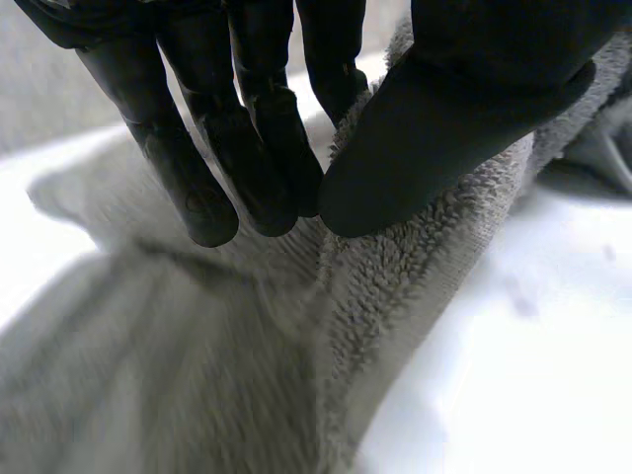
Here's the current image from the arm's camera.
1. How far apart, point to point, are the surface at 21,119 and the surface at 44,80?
7.1 cm
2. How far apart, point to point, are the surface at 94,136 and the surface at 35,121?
8.1 cm
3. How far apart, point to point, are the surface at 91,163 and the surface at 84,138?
12.4 cm
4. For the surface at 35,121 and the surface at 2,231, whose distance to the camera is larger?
the surface at 35,121
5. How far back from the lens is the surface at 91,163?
54.8 cm
